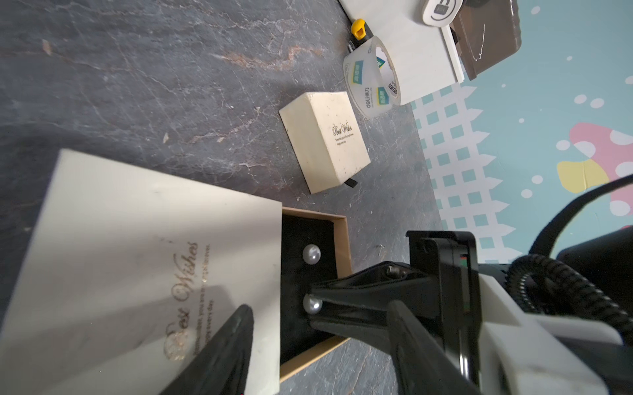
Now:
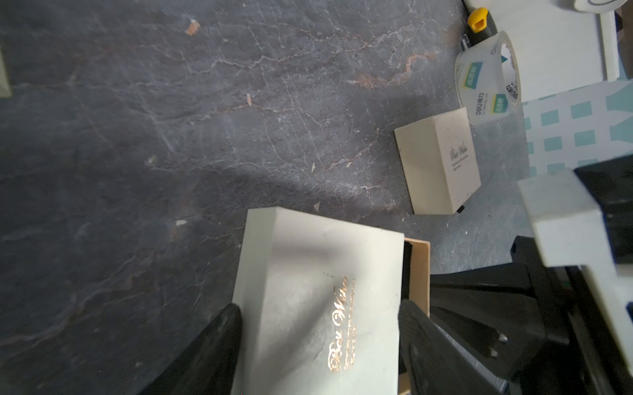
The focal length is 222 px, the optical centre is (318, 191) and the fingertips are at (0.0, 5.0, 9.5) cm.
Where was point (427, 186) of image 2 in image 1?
[315, 161]
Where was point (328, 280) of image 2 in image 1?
[164, 246]
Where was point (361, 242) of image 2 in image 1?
[219, 206]
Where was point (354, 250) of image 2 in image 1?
[208, 214]
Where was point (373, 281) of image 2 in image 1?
[239, 250]
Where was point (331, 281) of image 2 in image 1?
[170, 248]
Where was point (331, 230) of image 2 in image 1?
[168, 189]
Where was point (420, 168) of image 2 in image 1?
[306, 145]
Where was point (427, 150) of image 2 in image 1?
[308, 125]
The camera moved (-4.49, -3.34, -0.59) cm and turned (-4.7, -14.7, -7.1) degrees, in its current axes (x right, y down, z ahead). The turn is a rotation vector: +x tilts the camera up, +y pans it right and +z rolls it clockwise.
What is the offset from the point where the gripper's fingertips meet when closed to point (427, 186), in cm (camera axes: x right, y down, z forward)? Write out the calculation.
In image 1: (315, 161)
Lens distortion: small
Corrected for the turn = (315, 161) rotated by (4.7, 14.7, 7.1) degrees = (378, 144)
Shift in x = 378 - 427 = -49 px
Pixels from centre = 378 - 318 = 60 px
Depth = (focal length · move right - pixels from centre · move ahead) / shift = (222 · (-4.49) - 60 · (-0.59)) / (-49) = (-996.78 - (-35.4)) / (-49) = -961.38 / (-49) = 19.6 cm
Right of the camera = (x - centre x) · depth / focal length = (427 - 318) · 19.6 / 222 = 9.6 cm
Down from the camera = (y - centre y) · depth / focal length = (186 - 191) · 19.6 / 222 = -0.4 cm
From the fingertips = (right, down, depth) - fingertips = (9.6, -0.4, 19.6) - (0.0, 5.0, 9.5) = (9.6, -5.4, 10.1) cm
Is that point where the fingertips would close? no
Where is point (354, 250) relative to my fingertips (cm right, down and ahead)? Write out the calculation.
In image 1: (208, 214)
Lens distortion: small
Corrected for the turn = (208, 214) rotated by (4.7, 14.7, 7.1) degrees = (272, 185)
Shift in x = 272 - 354 = -82 px
Pixels from centre = 272 - 318 = -46 px
Depth = (focal length · move right - pixels from centre · move ahead) / shift = (222 · (-4.49) - (-46) · (-0.59)) / (-82) = (-996.78 - 27.14) / (-82) = -1023.92 / (-82) = 12.5 cm
Right of the camera ≈ 2.0 cm
Down from the camera ≈ 3.1 cm
From the fingertips = (right, down, depth) - fingertips = (2.0, 3.1, 12.5) - (0.0, 5.0, 9.5) = (2.0, -1.9, 3.0) cm
Is that point where the fingertips would close? no
